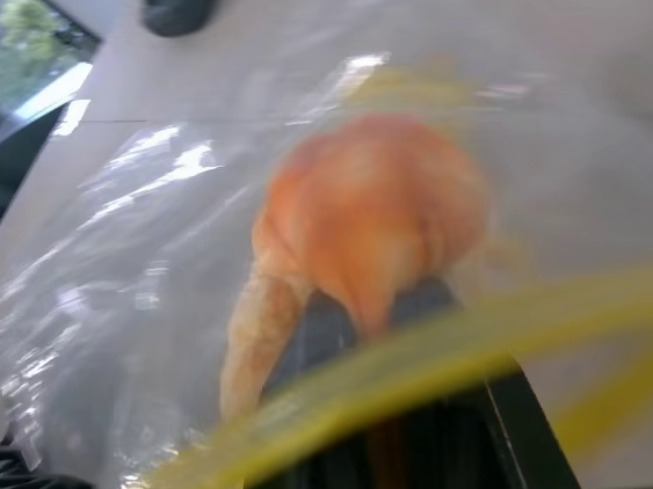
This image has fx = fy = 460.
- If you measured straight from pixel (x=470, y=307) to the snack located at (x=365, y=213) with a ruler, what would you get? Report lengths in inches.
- 1.0 inches
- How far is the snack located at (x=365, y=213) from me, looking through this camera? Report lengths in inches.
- 3.3 inches
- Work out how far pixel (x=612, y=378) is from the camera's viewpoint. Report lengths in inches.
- 4.7 inches
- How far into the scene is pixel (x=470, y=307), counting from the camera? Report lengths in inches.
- 3.2 inches
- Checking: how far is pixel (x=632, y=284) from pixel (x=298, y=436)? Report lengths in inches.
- 3.8 inches
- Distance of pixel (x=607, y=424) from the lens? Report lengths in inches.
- 4.5 inches
